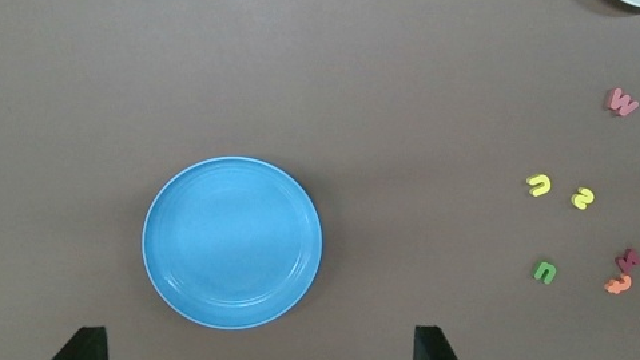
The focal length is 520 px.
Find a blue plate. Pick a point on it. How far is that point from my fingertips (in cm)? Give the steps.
Where the fingertips would meet: at (262, 337), depth ≈ 16.4 cm
Blue plate: at (233, 228), depth ≈ 59.0 cm
Forward = object depth - fingertip depth = 59.0 - 16.4 = 42.6 cm
Right of the fingertips ≈ -6.1 cm
Down from the fingertips ≈ 3.7 cm
Straight-line distance = sqrt(forward^2 + right^2 + down^2) = sqrt(42.6^2 + (-6.1)^2 + 3.7^2) = 43.2 cm
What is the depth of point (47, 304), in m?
0.591
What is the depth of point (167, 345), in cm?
60.7
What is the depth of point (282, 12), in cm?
56.9
